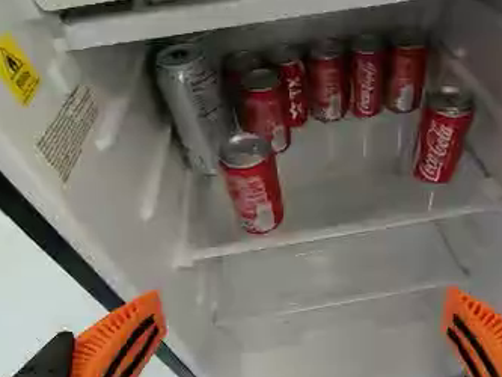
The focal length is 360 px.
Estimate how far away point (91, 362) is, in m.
0.126
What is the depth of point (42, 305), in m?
0.838
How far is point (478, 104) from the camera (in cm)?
44.7
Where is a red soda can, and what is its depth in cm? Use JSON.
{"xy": [247, 160], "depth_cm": 36.1}
